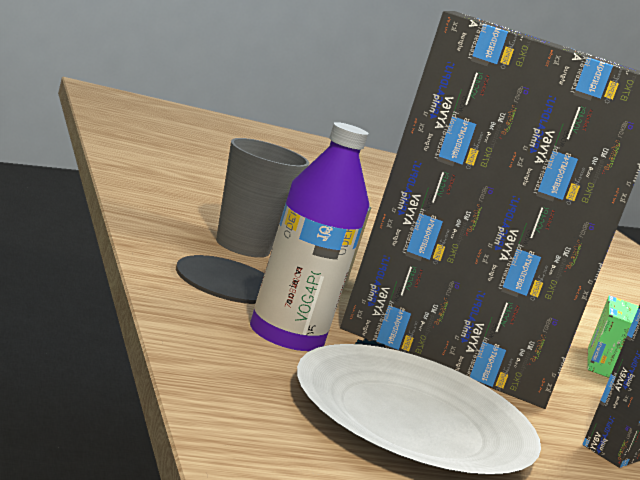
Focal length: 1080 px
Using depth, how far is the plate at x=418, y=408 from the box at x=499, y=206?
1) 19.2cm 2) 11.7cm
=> 1
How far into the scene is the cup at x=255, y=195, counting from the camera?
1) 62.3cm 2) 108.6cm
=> 2
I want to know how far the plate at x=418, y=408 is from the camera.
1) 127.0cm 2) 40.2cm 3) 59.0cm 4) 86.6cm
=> 4
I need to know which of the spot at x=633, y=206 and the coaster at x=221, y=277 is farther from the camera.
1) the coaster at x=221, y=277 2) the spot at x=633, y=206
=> 2
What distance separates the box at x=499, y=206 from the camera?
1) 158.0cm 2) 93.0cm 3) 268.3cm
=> 2
